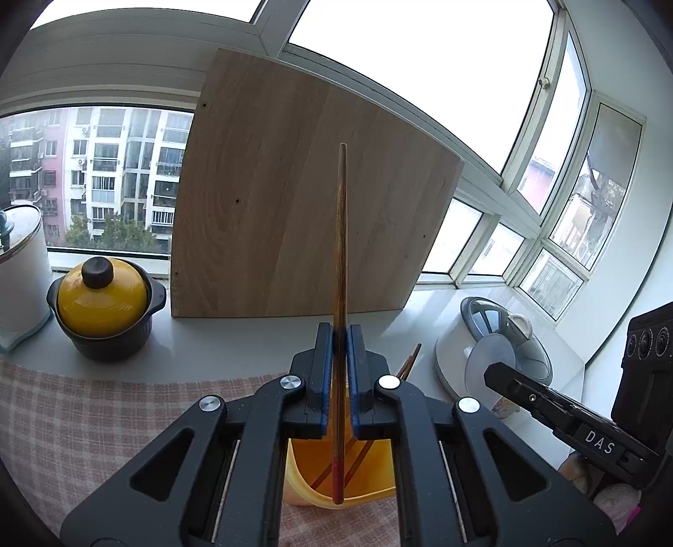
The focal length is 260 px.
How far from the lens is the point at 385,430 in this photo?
0.217 ft

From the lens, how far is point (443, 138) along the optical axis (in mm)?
560

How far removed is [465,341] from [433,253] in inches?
19.81

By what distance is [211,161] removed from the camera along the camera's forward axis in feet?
0.968

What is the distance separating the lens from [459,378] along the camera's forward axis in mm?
414

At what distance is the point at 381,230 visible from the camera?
50.3 cm

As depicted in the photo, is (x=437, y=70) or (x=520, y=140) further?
(x=520, y=140)

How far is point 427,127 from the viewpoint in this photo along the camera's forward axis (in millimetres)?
519

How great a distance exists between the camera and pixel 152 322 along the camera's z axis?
0.336 m

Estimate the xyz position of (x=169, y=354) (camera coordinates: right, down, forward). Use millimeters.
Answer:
(-248, 131, 307)

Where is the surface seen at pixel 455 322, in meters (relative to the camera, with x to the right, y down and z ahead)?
(0.240, 0.115, 0.482)

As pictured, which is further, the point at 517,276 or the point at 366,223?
the point at 517,276

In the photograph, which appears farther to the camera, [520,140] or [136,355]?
[520,140]

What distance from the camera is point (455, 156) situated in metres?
0.507

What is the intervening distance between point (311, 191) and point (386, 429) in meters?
0.368

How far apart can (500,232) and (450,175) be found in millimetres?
753

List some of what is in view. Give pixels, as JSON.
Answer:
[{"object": "chopstick", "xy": [340, 252]}]

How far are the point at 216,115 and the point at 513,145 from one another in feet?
3.226
